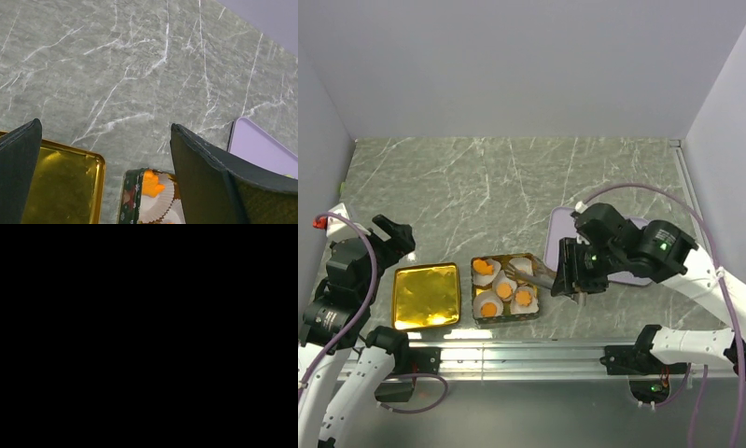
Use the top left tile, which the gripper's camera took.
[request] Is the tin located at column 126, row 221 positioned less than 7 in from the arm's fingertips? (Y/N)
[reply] N.
